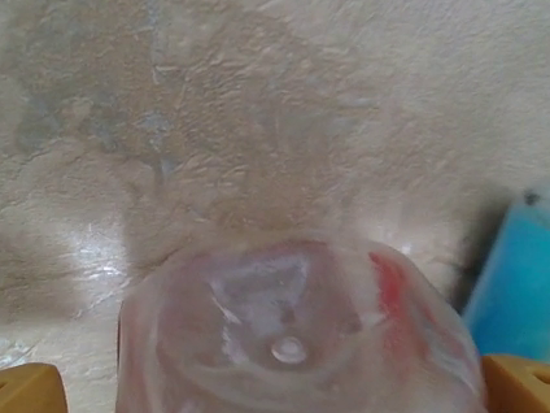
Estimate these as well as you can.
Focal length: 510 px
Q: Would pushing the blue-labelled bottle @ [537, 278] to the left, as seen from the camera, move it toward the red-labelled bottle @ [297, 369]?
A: Yes
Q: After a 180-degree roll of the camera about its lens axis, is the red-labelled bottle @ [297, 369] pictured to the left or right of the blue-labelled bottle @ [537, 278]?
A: Right
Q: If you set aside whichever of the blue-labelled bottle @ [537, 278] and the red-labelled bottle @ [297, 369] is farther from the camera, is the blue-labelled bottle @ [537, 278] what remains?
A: No
